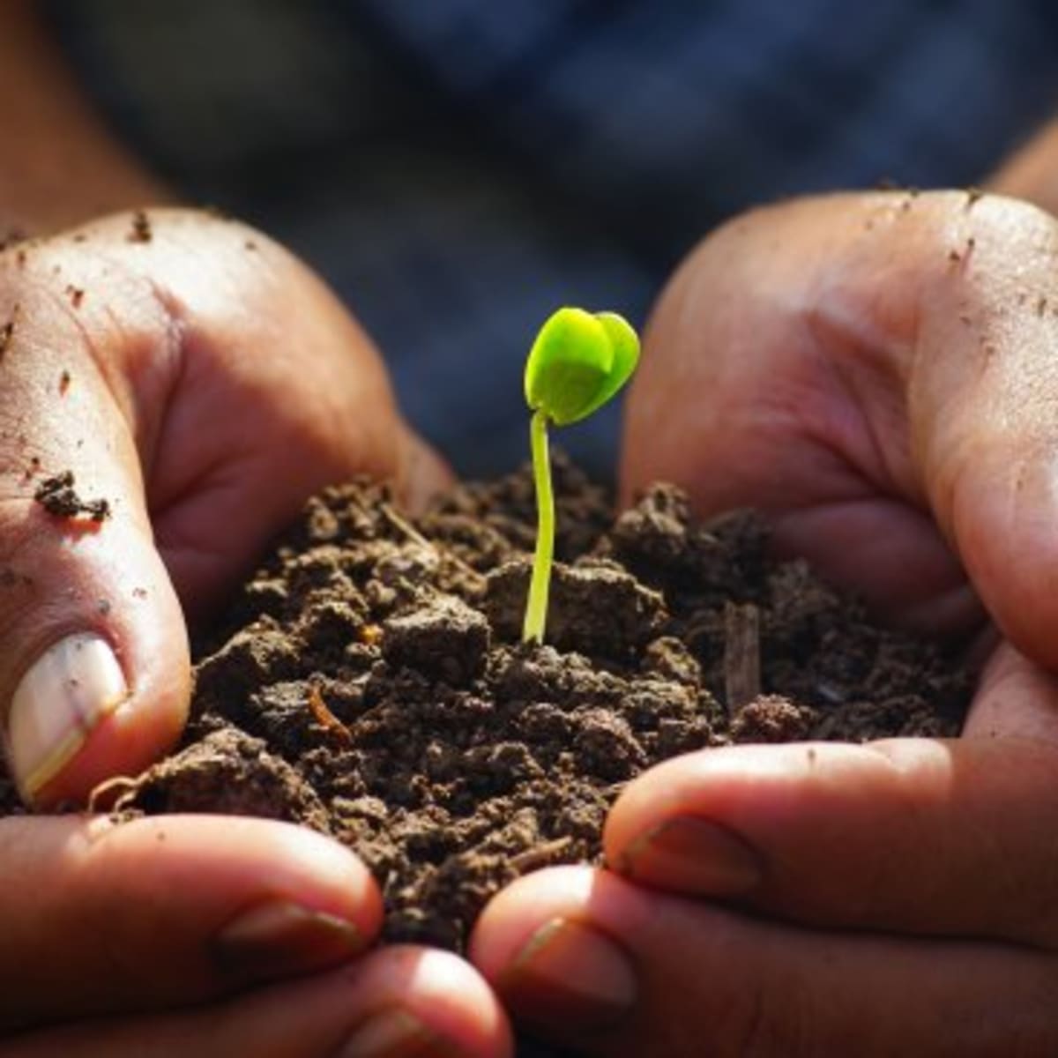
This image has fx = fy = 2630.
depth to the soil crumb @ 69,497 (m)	0.30
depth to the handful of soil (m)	0.30
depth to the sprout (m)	0.31
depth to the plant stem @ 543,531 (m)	0.31
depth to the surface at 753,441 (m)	0.37
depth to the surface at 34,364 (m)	0.32
